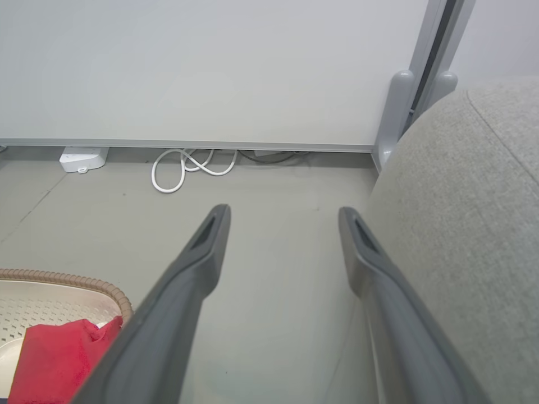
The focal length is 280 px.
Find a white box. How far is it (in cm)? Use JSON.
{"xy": [82, 157], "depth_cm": 64.9}
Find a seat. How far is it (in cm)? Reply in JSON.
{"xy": [518, 224], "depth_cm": 13.6}
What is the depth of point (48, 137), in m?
0.618
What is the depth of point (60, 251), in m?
0.500
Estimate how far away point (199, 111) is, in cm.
56.3
